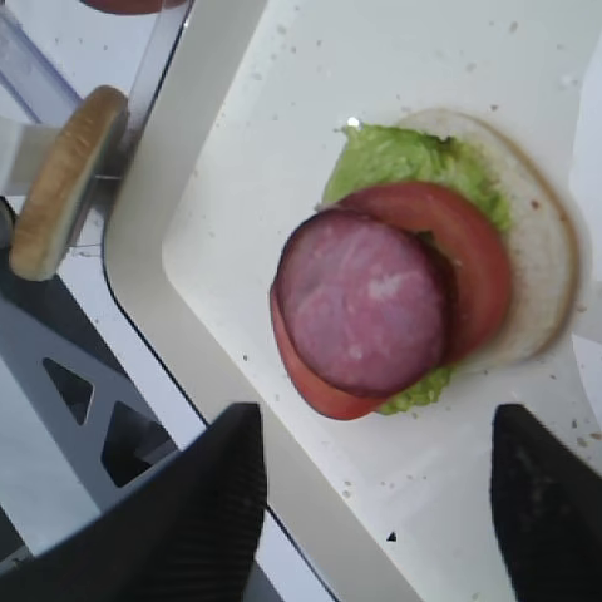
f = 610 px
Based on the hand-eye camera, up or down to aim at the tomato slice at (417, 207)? up
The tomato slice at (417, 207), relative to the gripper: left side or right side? right
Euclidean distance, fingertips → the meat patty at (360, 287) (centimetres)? 6.4
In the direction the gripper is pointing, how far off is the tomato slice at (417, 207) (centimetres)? 7.1
